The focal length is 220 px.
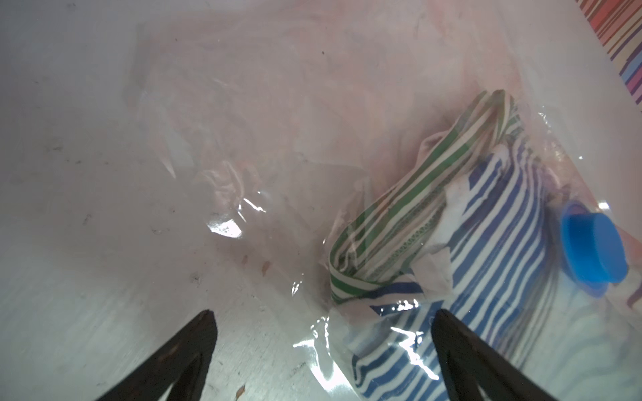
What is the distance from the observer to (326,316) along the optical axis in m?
0.138

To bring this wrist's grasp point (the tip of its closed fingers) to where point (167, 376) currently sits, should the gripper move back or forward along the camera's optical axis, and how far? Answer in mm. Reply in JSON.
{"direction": "back", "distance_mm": 27}

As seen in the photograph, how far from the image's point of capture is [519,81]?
214 mm

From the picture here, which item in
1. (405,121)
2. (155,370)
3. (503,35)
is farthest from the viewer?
(503,35)

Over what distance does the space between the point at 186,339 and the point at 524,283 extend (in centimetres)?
18.8

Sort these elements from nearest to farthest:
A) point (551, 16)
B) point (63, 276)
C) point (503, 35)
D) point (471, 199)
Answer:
point (63, 276) < point (471, 199) < point (503, 35) < point (551, 16)

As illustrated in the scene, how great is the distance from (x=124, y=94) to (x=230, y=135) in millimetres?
50

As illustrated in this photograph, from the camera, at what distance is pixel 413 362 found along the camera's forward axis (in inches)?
4.69

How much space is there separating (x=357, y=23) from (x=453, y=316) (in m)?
0.173

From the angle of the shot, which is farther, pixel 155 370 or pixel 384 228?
pixel 384 228

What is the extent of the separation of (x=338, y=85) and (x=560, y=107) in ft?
0.843

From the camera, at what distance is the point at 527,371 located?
0.160 metres

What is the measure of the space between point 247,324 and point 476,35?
0.905 feet

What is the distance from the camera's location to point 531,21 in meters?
0.226

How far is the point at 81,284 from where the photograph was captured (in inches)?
3.96

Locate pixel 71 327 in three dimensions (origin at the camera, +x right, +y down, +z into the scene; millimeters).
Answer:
(-110, 54, 99)

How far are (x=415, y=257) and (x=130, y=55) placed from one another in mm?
174

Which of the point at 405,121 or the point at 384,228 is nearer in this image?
the point at 384,228

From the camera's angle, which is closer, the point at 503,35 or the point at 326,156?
the point at 326,156

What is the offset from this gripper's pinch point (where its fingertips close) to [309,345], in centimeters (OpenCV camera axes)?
(-0.7, 3.2, 3.8)

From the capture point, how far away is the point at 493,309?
0.442 ft

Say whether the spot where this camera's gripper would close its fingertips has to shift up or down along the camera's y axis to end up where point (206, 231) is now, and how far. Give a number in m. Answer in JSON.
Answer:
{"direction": "up", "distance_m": 0.033}

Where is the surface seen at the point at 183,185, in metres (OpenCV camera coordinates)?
(-0.071, -0.005, 0.116)

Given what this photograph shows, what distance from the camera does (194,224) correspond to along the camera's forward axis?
116mm

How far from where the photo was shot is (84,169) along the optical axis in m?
0.103

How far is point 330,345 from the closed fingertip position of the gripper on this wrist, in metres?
0.054

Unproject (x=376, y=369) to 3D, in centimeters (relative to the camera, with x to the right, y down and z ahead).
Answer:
(2.9, 8.5, 11.8)
